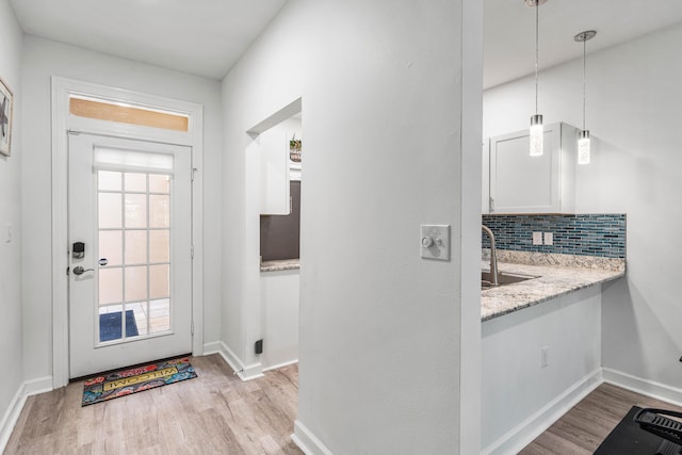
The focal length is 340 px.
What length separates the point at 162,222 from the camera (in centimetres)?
306

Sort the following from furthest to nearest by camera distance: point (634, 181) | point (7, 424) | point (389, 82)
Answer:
point (634, 181)
point (7, 424)
point (389, 82)

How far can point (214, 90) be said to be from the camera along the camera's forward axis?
10.9ft

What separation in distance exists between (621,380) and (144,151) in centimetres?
429

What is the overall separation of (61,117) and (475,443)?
133 inches

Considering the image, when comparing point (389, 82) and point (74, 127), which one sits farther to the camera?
point (74, 127)

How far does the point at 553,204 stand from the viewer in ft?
8.96

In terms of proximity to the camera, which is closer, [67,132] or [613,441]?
[613,441]

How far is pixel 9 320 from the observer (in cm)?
214

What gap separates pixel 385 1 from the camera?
1397 mm

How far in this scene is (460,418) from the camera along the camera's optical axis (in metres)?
1.12

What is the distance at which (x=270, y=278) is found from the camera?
294 centimetres

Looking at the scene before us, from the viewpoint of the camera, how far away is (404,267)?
4.38 ft

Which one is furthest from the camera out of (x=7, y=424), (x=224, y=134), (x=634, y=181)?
(x=224, y=134)

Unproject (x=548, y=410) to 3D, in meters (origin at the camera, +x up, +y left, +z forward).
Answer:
(-1.13, -1.27, 2.09)

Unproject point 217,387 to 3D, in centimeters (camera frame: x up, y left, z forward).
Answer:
(-122, 94, 259)

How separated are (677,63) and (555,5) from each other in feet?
3.34

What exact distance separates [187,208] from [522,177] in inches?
119

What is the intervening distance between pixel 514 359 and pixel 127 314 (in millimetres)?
2947

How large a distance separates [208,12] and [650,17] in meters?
2.94

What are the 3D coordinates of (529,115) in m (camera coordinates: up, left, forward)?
(1.03, -1.73, 3.14)

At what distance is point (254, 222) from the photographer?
9.20 feet
